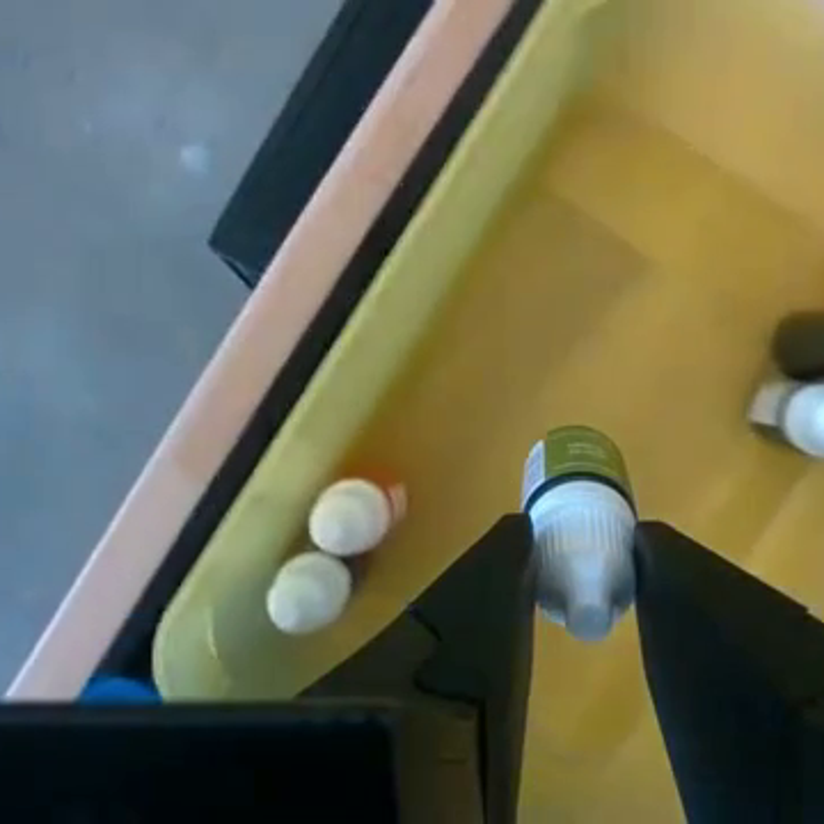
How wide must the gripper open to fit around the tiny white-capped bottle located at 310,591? Just about 18 mm.
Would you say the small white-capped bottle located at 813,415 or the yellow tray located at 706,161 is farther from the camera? That would be the yellow tray.
